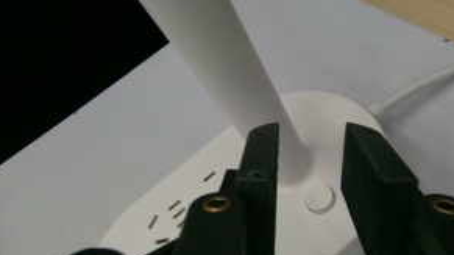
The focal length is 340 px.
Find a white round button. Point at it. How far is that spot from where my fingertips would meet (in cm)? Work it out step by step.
Where the fingertips would meet: at (303, 144), depth ≈ 11.2 cm
White round button: at (319, 197), depth ≈ 16.3 cm
Forward = object depth - fingertip depth = 16.3 - 11.2 = 5.1 cm
Right of the fingertips ≈ 1.1 cm
Down from the fingertips ≈ 2.8 cm
Total distance = √(forward² + right² + down²) = √(5.1² + 1.1² + 2.8²) = 5.9 cm
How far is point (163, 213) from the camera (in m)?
0.19
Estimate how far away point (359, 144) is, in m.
0.09
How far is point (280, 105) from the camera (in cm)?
12.0
